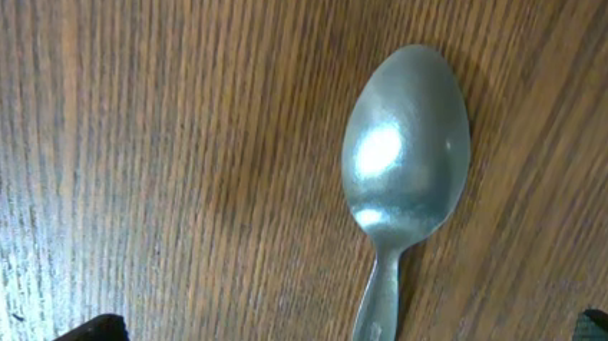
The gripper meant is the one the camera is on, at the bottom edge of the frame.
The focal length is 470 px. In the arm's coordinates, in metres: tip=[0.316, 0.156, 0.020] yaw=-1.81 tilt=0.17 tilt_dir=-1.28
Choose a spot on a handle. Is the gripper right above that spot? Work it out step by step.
Handle: pixel (376, 320)
Going straight down, the gripper lands at: (334, 257)
Offset right in the image ≈ 0.011 m
Offset up in the image ≈ -0.015 m
Image right, in the arm's axes = (cos(yaw), sin(yaw)) = (cos(-1.81), sin(-1.81)) = (-0.237, -0.972)
Image up, in the arm's axes = (-sin(yaw), cos(yaw)) = (0.972, -0.237)
Move = offset right × image right + offset up × image up = 0.011 × (-0.237, -0.972) + (-0.015) × (0.972, -0.237) = (-0.017, -0.007) m
Target = tip + move = (0.316, 0.156) + (-0.017, -0.007) = (0.299, 0.149) m
Length of the move = √((-0.017)² + (-0.007)²) = 0.018 m
Lined up (within 0.02 m)? 0.018 < 0.02, so yes
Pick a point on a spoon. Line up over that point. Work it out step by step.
Spoon: pixel (407, 135)
Going straight down, the gripper lands at: (334, 257)
Offset right in the image ≈ 0.014 m
Offset up in the image ≈ 0.038 m
Image right, in the arm's axes = (cos(yaw), sin(yaw)) = (cos(-1.81), sin(-1.81)) = (-0.237, -0.972)
Image up, in the arm's axes = (-sin(yaw), cos(yaw)) = (0.972, -0.237)
Move = offset right × image right + offset up × image up = 0.014 × (-0.237, -0.972) + 0.038 × (0.972, -0.237) = (0.034, -0.023) m
Target = tip + move = (0.316, 0.156) + (0.034, -0.023) = (0.350, 0.133) m
Length of the move = √(0.034² + (-0.023)²) = 0.041 m
Lined up already (within 0.02 m)? 0.041 ≥ 0.02, so no
